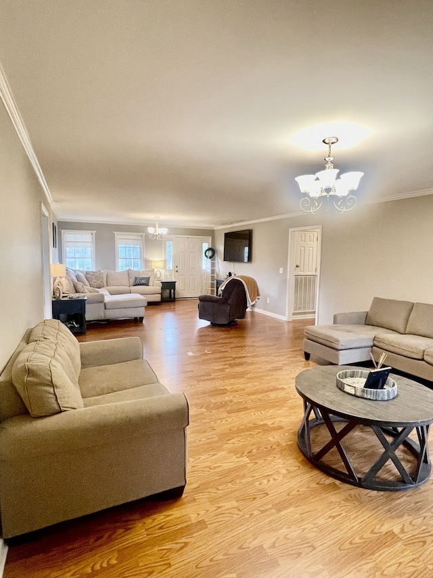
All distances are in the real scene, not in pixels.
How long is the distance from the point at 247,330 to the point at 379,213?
9.95ft

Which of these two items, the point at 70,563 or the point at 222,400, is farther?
the point at 222,400

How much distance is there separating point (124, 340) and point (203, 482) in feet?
4.70

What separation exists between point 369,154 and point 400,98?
1.08 m

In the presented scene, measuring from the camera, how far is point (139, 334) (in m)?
5.77

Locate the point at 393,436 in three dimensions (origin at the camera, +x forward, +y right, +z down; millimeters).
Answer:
(2514, 1399, 1161)

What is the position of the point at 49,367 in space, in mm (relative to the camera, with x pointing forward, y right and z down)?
(1630, -855, 402)

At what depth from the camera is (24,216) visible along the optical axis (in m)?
2.61

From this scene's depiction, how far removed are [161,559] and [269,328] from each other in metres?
5.07

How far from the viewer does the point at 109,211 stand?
7156 mm

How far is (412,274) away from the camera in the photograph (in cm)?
446

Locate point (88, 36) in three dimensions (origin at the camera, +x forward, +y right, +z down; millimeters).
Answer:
(1413, -570, -1118)

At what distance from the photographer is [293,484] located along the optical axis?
1998mm

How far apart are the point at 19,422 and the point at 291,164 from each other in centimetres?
313

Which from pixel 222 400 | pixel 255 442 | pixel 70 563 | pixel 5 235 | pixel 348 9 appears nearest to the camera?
pixel 348 9

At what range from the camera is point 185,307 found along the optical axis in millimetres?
8664

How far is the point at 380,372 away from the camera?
2195 millimetres

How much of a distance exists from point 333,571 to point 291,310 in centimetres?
582

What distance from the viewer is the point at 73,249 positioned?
8977 millimetres

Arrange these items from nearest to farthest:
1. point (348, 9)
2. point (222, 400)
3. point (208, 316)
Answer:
point (348, 9), point (222, 400), point (208, 316)

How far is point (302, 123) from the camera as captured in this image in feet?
7.45

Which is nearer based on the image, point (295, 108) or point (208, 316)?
point (295, 108)

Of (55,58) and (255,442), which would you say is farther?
(255,442)
